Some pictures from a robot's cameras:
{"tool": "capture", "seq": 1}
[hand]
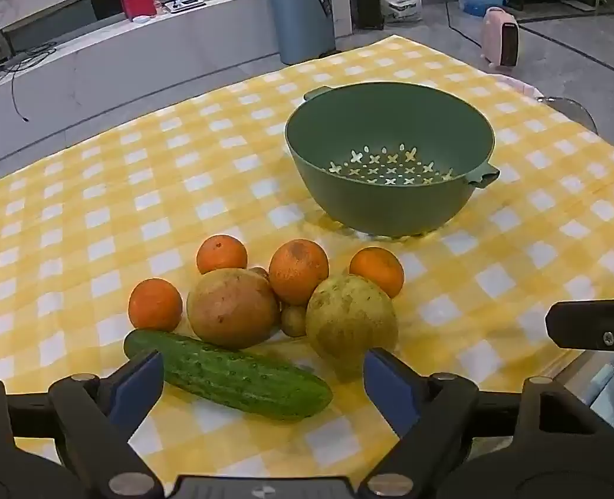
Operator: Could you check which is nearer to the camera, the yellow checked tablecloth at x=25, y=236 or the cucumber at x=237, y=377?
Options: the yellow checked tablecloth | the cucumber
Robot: the cucumber
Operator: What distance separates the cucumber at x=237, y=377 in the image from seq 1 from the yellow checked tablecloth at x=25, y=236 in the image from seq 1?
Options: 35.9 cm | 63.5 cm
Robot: 35.9 cm
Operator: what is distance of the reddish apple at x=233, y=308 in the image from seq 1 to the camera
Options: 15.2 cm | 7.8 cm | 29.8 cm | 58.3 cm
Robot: 29.8 cm
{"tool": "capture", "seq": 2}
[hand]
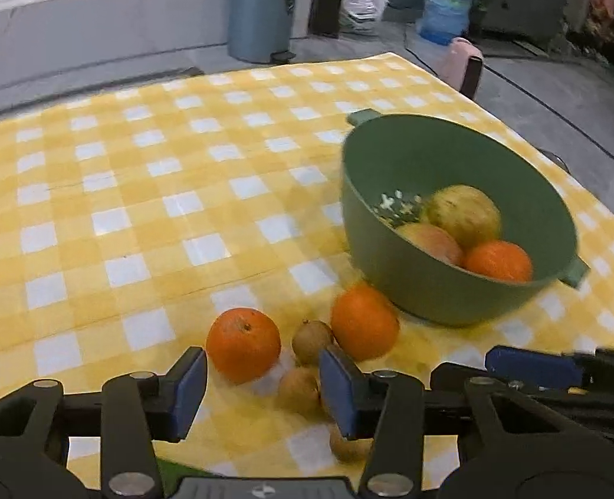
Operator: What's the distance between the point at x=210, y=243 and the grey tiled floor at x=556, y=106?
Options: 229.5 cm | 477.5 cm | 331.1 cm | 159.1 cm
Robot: 229.5 cm
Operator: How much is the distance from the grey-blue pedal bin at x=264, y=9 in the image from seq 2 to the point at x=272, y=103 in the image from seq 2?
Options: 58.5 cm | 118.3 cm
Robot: 118.3 cm
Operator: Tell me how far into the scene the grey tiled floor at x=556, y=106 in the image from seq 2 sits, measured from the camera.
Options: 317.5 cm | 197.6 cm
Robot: 197.6 cm
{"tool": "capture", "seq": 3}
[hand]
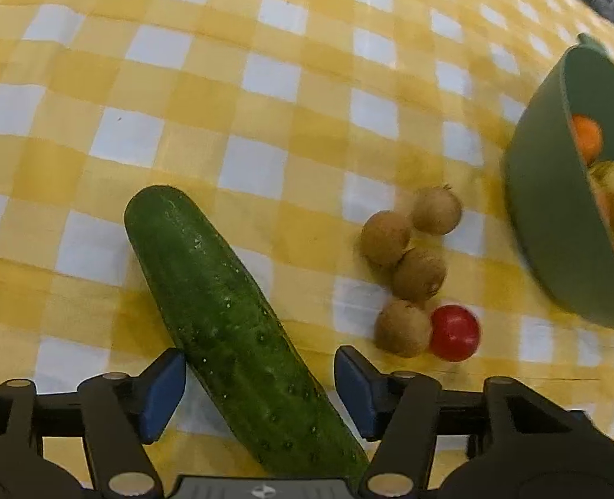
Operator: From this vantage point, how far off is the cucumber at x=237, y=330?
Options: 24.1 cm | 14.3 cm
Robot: 14.3 cm
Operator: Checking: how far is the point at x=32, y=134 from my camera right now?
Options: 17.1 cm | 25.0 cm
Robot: 17.1 cm
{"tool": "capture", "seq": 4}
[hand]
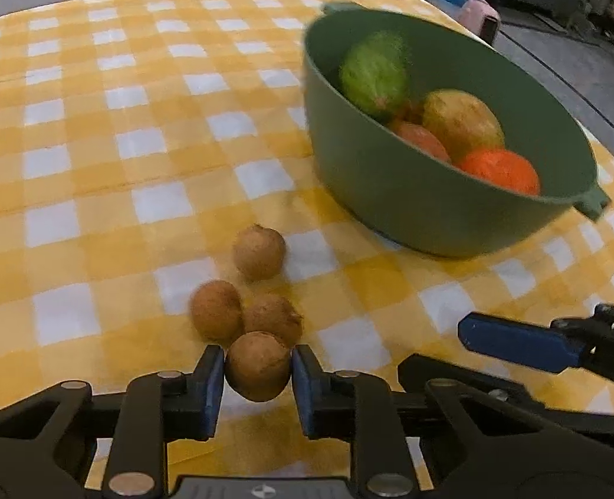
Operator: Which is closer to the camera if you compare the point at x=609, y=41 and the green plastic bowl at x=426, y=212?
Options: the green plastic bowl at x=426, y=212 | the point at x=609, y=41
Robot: the green plastic bowl at x=426, y=212
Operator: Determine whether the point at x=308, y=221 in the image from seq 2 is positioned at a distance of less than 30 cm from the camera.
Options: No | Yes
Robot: No
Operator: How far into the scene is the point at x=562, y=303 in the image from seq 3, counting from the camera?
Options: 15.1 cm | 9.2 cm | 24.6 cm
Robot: 24.6 cm
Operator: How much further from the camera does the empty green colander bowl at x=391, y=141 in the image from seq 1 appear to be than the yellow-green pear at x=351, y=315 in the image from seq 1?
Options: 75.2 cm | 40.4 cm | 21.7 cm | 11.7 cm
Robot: 21.7 cm
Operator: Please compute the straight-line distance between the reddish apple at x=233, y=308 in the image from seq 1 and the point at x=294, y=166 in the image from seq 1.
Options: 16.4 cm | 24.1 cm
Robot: 24.1 cm
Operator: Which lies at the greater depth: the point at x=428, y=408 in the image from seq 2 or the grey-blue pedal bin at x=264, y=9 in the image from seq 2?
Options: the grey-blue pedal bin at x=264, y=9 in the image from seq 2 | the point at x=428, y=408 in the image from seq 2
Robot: the grey-blue pedal bin at x=264, y=9 in the image from seq 2
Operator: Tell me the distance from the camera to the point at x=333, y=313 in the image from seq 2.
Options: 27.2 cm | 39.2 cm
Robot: 27.2 cm
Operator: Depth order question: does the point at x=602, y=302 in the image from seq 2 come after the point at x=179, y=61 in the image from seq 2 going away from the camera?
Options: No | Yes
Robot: No
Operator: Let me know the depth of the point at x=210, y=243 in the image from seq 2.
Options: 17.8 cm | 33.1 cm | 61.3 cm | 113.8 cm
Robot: 33.1 cm
